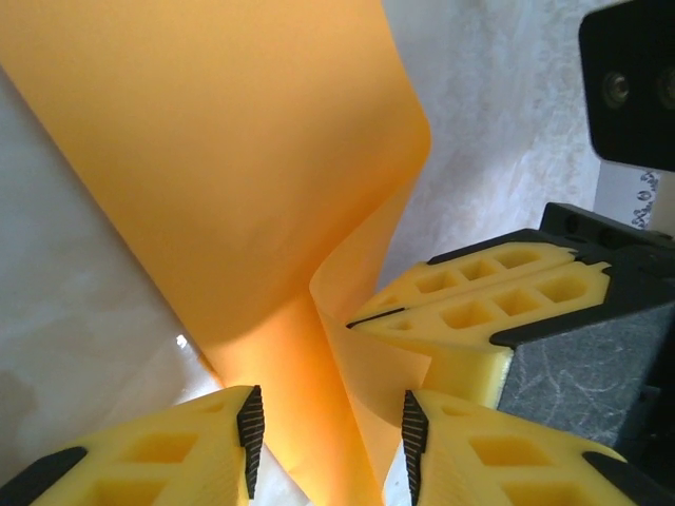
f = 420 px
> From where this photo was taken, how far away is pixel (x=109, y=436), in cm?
It's about 6.7cm away.
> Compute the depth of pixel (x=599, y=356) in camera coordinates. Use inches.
3.3in.
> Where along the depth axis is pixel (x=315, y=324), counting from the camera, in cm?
Roughly 13.0cm.
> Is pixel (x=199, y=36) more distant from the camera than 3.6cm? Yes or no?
yes
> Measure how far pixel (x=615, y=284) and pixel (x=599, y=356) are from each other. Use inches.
Looks like 0.8in.
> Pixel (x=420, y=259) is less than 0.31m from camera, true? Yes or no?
yes
